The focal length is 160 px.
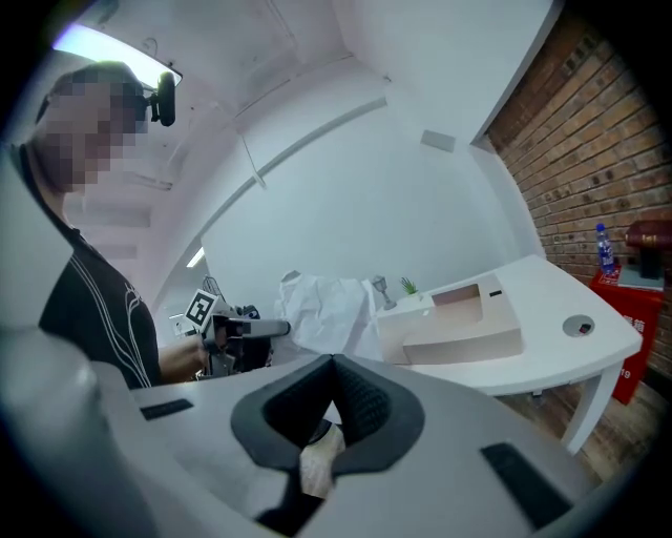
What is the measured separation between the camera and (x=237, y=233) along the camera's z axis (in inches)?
50.55

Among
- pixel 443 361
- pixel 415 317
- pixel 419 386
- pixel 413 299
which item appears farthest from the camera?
pixel 413 299

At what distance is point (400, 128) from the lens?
0.87 meters

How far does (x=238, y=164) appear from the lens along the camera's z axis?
120.1 cm

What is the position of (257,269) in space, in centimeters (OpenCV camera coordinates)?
(-66.1, -0.5, 125.3)

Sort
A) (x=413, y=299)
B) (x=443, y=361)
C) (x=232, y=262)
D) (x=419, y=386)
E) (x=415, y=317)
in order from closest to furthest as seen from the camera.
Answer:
(x=419, y=386)
(x=443, y=361)
(x=415, y=317)
(x=413, y=299)
(x=232, y=262)

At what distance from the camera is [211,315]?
0.21 m

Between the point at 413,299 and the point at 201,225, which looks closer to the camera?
the point at 413,299

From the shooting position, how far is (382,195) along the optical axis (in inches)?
37.74

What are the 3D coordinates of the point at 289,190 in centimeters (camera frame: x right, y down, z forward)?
(-36.4, -61.3, 112.4)

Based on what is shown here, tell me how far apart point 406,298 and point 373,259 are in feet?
1.13

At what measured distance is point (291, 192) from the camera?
1.12m

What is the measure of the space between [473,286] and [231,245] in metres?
1.70

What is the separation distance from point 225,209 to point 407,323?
1742 millimetres

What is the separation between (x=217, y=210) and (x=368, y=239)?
1.45 metres

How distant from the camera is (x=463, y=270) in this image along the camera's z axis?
85.1cm

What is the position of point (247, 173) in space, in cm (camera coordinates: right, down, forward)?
(-79.3, -85.6, 117.6)

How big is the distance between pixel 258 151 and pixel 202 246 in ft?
3.87

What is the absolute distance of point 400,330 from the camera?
503 mm

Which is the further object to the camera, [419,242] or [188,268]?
[188,268]

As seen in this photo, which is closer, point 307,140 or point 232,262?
point 307,140

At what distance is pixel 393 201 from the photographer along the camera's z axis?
37.19 inches

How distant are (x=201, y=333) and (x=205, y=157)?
90.30 inches
